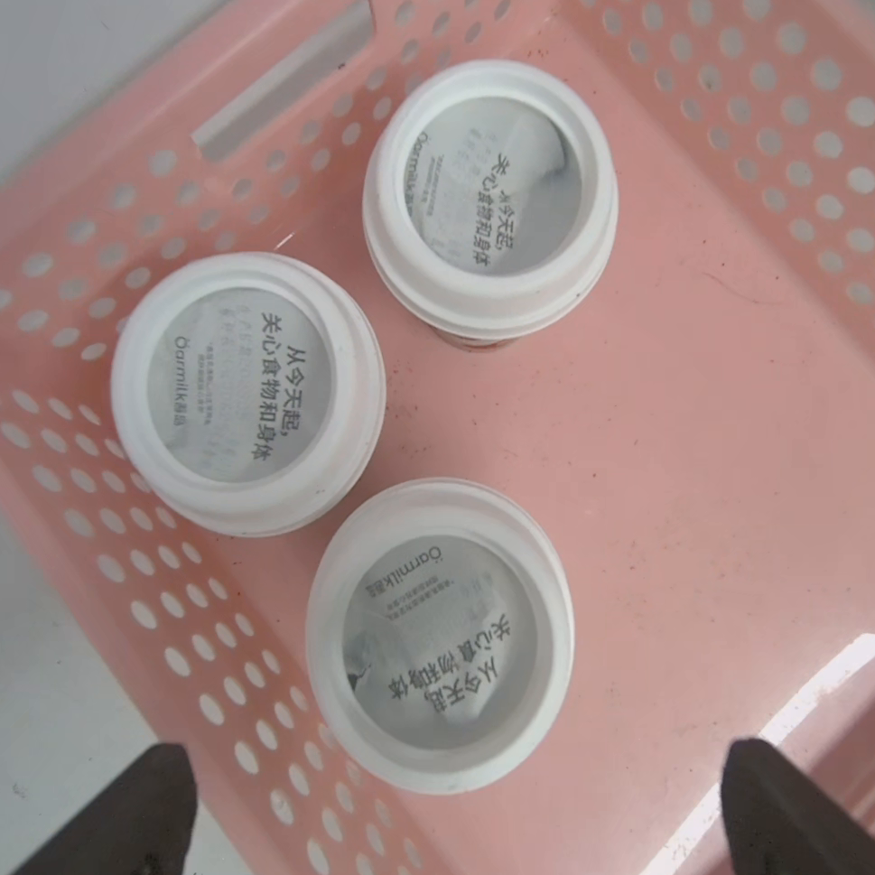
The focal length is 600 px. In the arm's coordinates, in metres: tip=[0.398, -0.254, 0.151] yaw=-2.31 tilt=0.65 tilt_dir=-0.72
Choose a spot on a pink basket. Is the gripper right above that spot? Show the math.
Pink basket: pixel (869, 209)
Spot straight below the gripper: (425, 663)
Error right in the picture ≈ 0.150 m
Error up in the picture ≈ 0.132 m
Picture right, in the arm's axes = (cos(yaw), sin(yaw)) = (cos(-2.31), sin(-2.31)) = (-0.674, -0.739)
Picture up, in the arm's axes = (-sin(yaw), cos(yaw)) = (0.739, -0.674)
Move = error right × picture right + error up × picture up = 0.150 × (-0.674, -0.739) + 0.132 × (0.739, -0.674) = (-0.004, -0.200) m
Target = tip + move = (0.398, -0.254) + (-0.004, -0.200) = (0.394, -0.454) m
Length of the move = √((-0.004)² + (-0.200)²) = 0.200 m
Lined up (within 0.02 m)? 0.200 ≥ 0.02, so no
